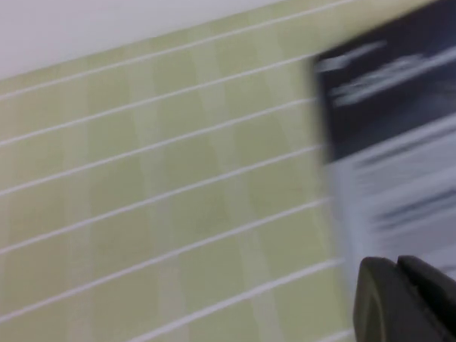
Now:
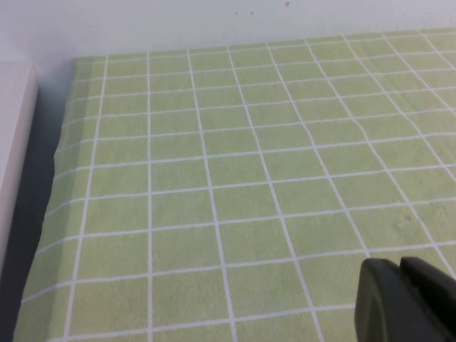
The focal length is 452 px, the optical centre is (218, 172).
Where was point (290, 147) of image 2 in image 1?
[182, 319]
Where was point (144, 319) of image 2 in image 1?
out of view
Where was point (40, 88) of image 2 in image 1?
out of view
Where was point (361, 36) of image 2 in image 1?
[266, 28]
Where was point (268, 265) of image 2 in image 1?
out of view
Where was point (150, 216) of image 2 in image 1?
out of view
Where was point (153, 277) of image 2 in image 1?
out of view
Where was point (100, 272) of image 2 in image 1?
out of view
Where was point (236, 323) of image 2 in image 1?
out of view
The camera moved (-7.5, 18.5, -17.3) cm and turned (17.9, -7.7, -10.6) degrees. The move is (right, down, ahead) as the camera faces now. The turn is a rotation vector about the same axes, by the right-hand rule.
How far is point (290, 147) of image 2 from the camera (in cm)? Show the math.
In image 1: (182, 319)
Lens distortion: small
Without the rotation = (182, 319) rotated by (-17.9, 7.7, 10.6) degrees = (197, 492)
Shift in y = 492 − 147 = 345 px
Pixels from centre = 492 − 172 = 320 px
Depth = (focal length × move down − pixels from centre × move ahead) ÷ shift = (452 × 18.5 − 320 × (-17.3)) ÷ 345 = (8362 − (-5536)) ÷ 345 = 13898 ÷ 345 = 40.3 cm
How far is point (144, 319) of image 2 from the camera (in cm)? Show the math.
In image 1: out of view, so can't triangulate
Depth ≈ 27.6 cm
